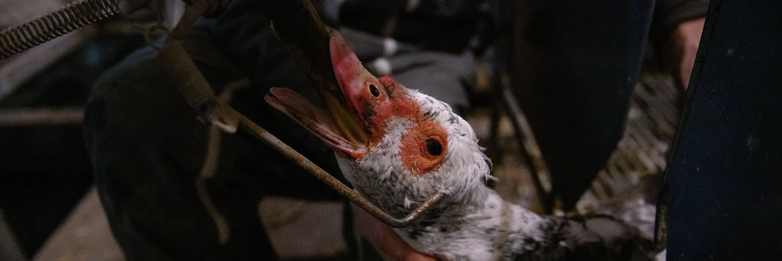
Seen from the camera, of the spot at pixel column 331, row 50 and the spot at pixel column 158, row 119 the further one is the spot at pixel column 158, row 119.
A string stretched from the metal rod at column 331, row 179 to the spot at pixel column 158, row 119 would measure 18.2 centimetres.
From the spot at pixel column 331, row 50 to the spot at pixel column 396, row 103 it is 5.3 centimetres.
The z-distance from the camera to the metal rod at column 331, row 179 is 26.3 centimetres.
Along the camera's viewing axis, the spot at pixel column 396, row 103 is 28.0 centimetres out.
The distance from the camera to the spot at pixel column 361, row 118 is 27.2 centimetres.
